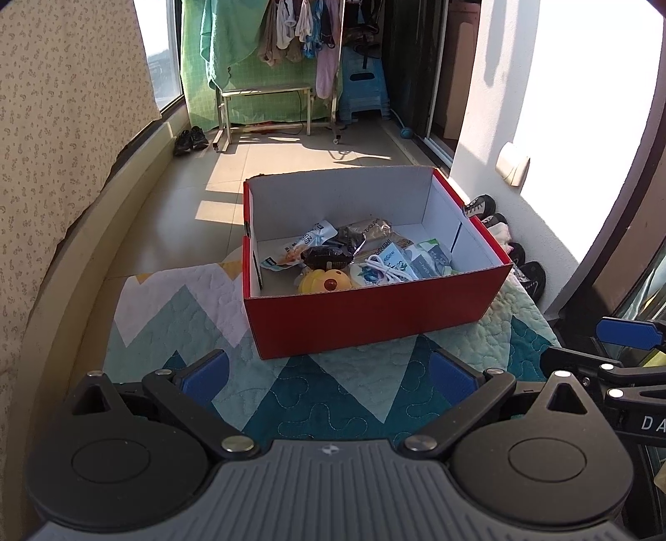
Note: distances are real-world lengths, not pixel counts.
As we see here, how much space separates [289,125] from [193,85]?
2.353 ft

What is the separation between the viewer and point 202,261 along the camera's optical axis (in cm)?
99.8

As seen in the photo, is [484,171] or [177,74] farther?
[177,74]

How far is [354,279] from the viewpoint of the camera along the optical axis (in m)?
0.355

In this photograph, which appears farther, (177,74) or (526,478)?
(177,74)

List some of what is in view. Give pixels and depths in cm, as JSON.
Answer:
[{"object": "quilt", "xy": [341, 395], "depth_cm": 30.6}]

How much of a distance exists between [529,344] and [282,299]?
0.324 m

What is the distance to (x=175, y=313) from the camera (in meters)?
0.369

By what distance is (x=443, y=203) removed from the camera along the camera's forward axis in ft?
1.373

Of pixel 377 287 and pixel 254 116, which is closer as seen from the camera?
pixel 377 287

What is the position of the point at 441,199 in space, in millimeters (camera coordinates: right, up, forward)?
(162, 113, 424)

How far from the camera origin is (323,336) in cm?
31.2

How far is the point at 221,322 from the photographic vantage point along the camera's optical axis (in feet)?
1.194

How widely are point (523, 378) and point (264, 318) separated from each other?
30.7cm

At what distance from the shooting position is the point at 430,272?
1.209 feet

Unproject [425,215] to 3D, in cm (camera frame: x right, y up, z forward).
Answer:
(15.7, 10.0, 48.4)

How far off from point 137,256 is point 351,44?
66.02 inches

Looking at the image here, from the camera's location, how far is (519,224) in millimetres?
811
